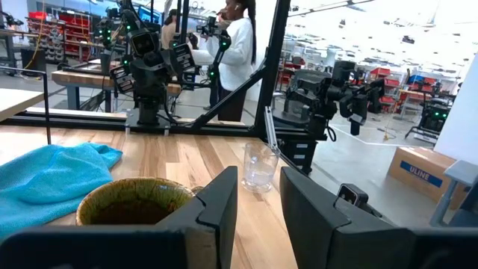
(1) Turning the camera which way, right or left, would fail to move the blue cloth at (48, 178) toward the centre of the frame?
Solution: right
(2) A puck slides from the blue cloth at (48, 178) horizontally toward the left border of the image. Will it go over the image's central vertical line?
Solution: no
(3) To drag the tan mug away from the centre of the photo, which way should it be pulled, left or right?
Solution: left
